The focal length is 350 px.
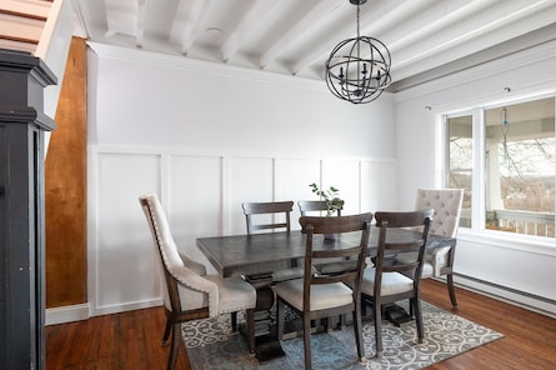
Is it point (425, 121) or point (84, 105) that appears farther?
point (425, 121)

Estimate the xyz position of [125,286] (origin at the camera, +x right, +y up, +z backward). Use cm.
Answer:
(-144, -98, -357)

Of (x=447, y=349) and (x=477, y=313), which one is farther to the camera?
(x=477, y=313)

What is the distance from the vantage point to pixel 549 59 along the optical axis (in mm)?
3035

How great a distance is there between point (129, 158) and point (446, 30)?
10.7 feet

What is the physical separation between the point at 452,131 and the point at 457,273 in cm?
178

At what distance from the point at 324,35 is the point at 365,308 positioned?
266cm

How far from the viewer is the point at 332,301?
234cm

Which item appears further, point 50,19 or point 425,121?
point 425,121

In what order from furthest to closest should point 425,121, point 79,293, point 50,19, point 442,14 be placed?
point 425,121 → point 79,293 → point 442,14 → point 50,19

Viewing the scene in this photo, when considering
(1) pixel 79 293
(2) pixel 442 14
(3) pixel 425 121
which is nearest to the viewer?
(2) pixel 442 14

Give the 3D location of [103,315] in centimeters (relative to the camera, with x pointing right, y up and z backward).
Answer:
(-160, -122, -348)

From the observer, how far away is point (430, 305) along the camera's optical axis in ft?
10.9

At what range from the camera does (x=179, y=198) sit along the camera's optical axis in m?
3.73

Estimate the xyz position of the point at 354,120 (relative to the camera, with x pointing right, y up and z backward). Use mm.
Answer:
(1065, 882, -4681)

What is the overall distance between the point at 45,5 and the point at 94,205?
5.43 feet

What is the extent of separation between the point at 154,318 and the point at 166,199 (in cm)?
112

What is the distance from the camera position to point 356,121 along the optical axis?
15.4 feet

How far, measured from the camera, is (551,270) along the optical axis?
3011mm

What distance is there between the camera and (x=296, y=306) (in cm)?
235

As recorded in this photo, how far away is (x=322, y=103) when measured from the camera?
4460mm

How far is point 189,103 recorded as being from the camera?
3811mm

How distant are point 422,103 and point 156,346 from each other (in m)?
4.08
